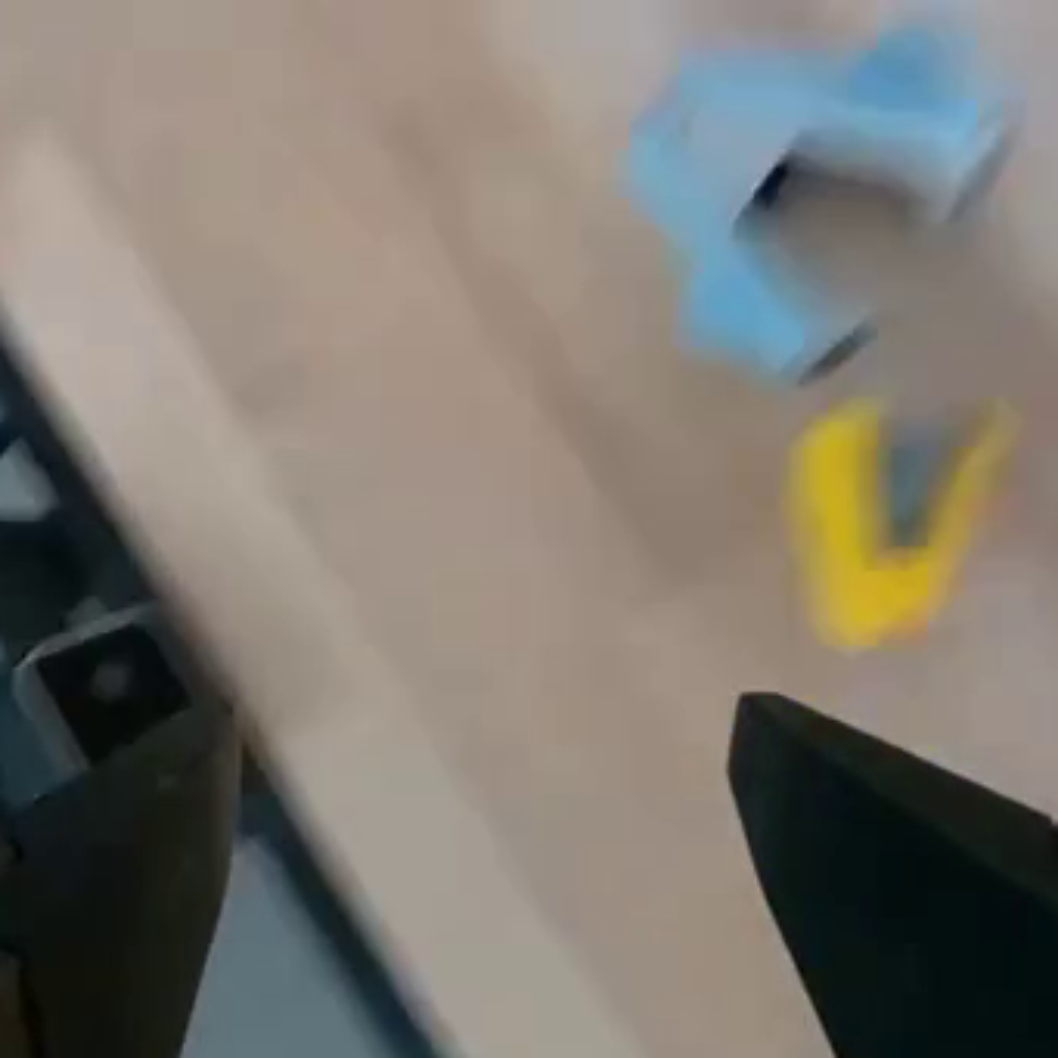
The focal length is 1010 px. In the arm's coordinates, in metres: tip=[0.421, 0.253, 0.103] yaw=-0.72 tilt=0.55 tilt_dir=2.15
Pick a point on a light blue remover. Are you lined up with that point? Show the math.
Light blue remover: at (718, 162)
Where the gripper would land: (706, 563)
Gap right in the picture: about 0.001 m
Gap up in the picture: about 0.070 m
Picture right, in the arm's axes = (cos(yaw), sin(yaw)) = (cos(-0.72), sin(-0.72)) = (0.752, -0.659)
Picture up, in the arm's axes = (-sin(yaw), cos(yaw)) = (0.659, 0.752)
Move = gap right * picture right + gap up * picture up = 0.001 * (0.752, -0.659) + 0.070 * (0.659, 0.752) = (0.047, 0.052) m
Target = tip + move = (0.421, 0.253) + (0.047, 0.052) = (0.468, 0.305) m
Length of the move = sqrt(0.047^2 + 0.052^2) = 0.070 m
Lined up (within 0.02 m)? 0.070 >= 0.02, so no
